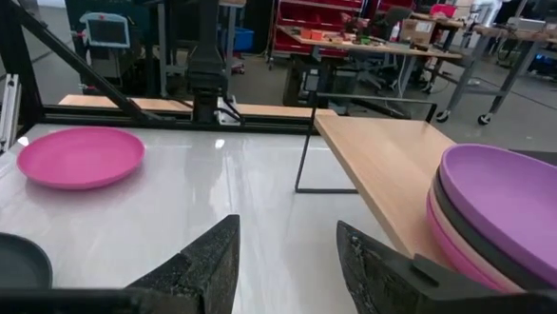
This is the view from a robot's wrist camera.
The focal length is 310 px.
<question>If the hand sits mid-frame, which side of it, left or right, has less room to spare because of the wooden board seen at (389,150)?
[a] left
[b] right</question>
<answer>[b] right</answer>
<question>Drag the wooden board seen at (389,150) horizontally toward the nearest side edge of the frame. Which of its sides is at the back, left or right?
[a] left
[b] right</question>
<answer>[a] left</answer>
